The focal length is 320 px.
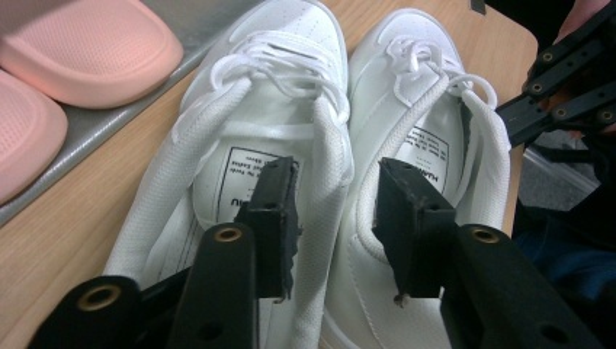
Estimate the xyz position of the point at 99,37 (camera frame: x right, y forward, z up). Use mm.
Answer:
(-128, 192, 85)

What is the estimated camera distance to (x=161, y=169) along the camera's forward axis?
0.12 metres

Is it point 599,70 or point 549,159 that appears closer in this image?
point 599,70

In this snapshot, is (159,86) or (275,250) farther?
(159,86)

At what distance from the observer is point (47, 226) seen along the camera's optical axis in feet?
0.56

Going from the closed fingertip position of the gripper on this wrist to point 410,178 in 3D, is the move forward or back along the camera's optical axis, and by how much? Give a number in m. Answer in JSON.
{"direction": "back", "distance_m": 0.020}

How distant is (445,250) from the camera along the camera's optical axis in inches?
2.94

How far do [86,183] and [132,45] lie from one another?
0.09 m

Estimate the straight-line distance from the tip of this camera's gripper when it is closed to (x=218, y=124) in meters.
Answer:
0.06

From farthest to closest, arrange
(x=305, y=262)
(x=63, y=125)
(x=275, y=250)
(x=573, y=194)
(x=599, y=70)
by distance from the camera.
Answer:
(x=573, y=194) → (x=599, y=70) → (x=63, y=125) → (x=305, y=262) → (x=275, y=250)

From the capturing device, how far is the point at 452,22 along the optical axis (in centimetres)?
38.5

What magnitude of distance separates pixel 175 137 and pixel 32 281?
0.375 feet

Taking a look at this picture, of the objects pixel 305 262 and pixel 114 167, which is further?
pixel 114 167

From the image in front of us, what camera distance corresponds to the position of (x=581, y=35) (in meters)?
0.20

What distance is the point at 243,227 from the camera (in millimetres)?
74

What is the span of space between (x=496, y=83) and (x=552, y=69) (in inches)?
6.38

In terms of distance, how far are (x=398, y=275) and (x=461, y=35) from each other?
0.39m

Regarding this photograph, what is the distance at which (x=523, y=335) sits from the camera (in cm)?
4.7

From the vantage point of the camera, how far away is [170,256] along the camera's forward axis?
0.14m

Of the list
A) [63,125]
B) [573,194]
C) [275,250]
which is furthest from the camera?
[573,194]

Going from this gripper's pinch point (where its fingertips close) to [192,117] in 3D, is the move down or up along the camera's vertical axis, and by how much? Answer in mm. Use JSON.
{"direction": "up", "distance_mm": 25}

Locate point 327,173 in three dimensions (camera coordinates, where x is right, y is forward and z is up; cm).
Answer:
(0.7, 11.8, 0.0)

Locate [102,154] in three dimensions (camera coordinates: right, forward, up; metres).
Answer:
(-0.128, 0.195, 0.012)

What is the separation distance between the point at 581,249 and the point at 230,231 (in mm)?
423

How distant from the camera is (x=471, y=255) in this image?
0.209 feet

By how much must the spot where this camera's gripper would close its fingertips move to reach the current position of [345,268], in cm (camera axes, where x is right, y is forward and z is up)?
(0.5, 1.4, -3.5)

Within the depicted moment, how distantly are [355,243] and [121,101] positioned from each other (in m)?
0.17
